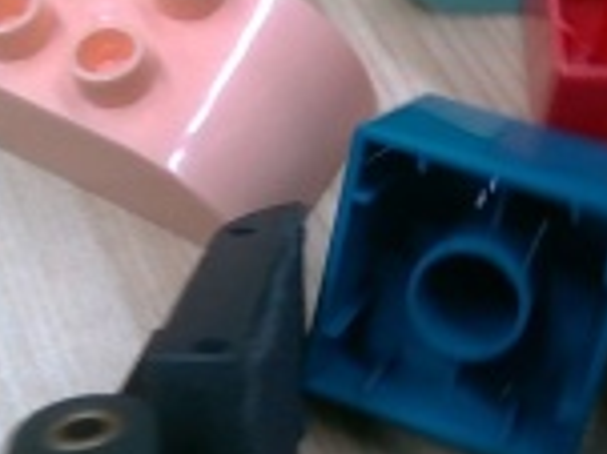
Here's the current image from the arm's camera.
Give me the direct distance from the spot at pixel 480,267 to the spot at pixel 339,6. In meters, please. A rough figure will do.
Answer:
0.07m
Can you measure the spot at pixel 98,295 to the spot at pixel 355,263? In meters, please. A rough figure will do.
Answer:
0.05m
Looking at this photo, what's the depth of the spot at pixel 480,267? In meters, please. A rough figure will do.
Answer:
0.09m
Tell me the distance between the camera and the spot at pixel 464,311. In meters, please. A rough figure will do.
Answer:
0.08m
